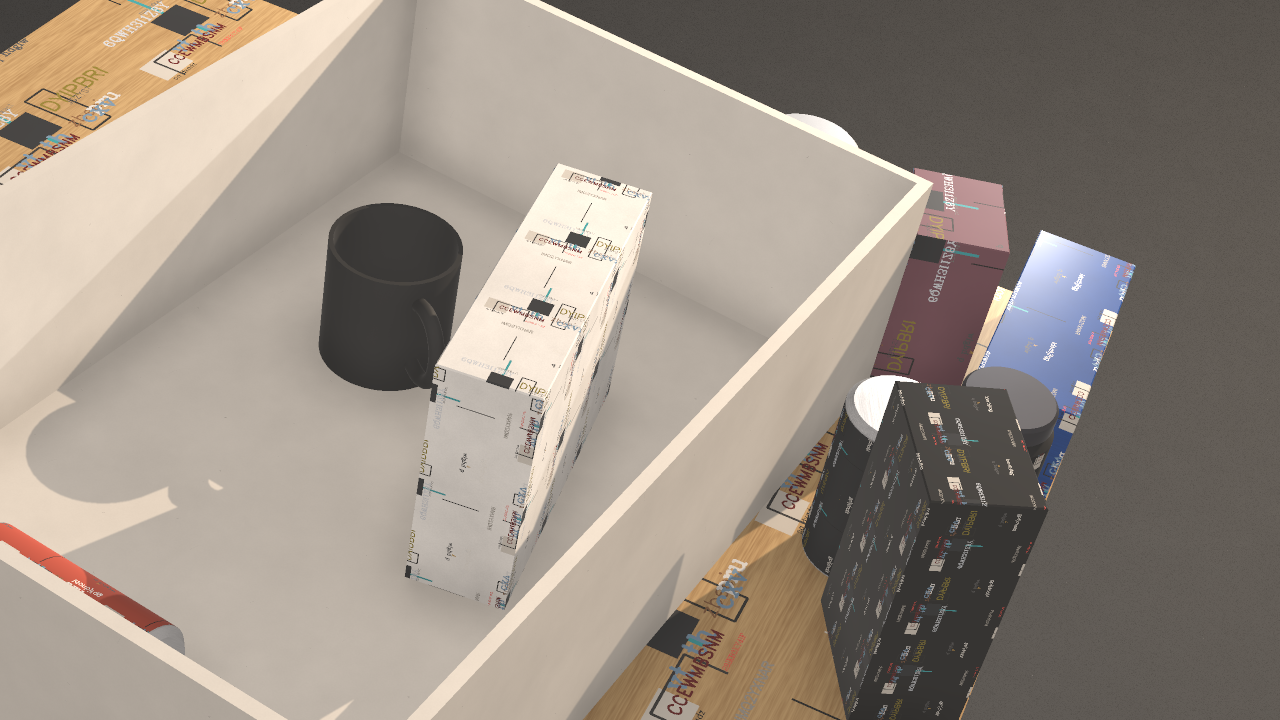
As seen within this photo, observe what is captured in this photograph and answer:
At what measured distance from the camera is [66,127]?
1424mm

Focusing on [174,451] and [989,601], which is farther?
[174,451]

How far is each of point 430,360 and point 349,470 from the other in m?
0.083

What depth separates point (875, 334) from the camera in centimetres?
130.9

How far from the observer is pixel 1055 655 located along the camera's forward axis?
230.2 centimetres

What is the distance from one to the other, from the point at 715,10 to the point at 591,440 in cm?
216.0

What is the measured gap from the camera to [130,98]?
1.466m

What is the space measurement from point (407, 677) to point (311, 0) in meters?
2.197

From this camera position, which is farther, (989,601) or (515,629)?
(989,601)

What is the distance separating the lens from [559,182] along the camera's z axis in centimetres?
118.7

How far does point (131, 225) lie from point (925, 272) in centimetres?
50.7

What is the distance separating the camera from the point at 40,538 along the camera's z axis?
1118 millimetres

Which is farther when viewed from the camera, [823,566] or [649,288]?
[649,288]

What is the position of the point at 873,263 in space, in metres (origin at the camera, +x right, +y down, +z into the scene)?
(0.143, -0.059, 1.208)

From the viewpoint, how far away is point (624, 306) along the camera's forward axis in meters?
1.239

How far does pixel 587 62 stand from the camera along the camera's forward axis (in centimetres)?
133.7

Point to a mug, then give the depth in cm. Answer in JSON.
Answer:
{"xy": [383, 314], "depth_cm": 122.3}

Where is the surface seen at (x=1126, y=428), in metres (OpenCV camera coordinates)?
(0.653, 0.092, 2.651)
